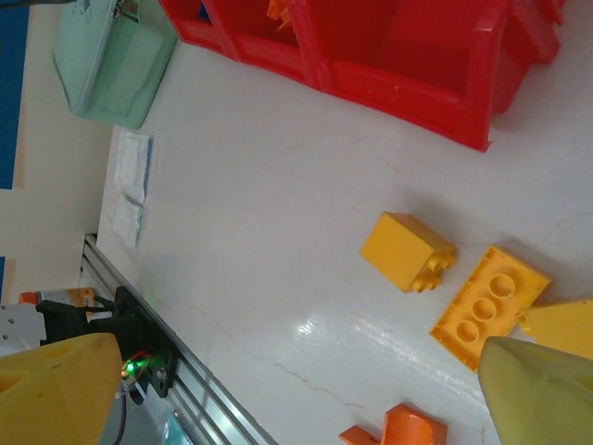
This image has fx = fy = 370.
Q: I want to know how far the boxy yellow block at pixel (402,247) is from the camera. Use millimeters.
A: 208 mm
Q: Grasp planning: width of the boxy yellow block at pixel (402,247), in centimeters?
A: 4.9 cm
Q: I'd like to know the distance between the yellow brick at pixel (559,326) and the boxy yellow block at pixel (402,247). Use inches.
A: 3.2 in
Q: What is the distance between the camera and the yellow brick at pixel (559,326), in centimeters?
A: 15.4 cm
